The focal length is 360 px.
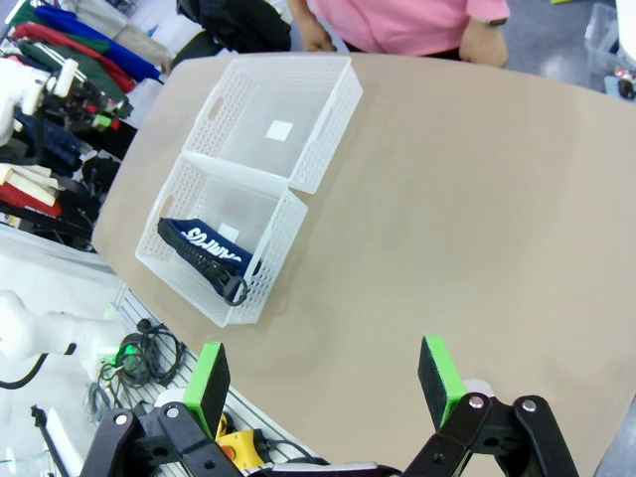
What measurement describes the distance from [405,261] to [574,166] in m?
0.251

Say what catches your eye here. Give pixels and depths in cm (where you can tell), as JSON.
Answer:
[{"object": "pouch", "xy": [204, 249]}, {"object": "baskets", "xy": [334, 125], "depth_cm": 51.6}]

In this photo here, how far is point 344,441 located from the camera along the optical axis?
0.413 metres

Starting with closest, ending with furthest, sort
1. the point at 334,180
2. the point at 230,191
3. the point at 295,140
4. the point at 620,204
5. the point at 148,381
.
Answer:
1. the point at 620,204
2. the point at 334,180
3. the point at 295,140
4. the point at 230,191
5. the point at 148,381

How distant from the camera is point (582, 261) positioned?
329 mm

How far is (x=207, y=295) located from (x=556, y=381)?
50.8cm

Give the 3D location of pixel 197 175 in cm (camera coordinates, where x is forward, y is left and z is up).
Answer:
(66.8, 23.5, 13.7)

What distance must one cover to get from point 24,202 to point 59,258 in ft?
1.380

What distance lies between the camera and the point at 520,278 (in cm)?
36.4

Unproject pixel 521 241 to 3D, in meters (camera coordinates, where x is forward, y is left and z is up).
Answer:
(0.373, -0.235, 0.004)

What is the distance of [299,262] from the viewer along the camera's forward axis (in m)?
0.521

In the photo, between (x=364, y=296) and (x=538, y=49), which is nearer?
(x=364, y=296)

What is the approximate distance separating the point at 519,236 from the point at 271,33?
2033 mm

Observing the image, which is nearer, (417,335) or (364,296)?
(417,335)

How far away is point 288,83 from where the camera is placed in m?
0.631

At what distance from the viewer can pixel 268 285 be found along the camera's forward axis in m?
0.523

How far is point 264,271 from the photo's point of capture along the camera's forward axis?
1.652 ft

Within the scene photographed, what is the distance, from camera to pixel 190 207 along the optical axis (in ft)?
2.223
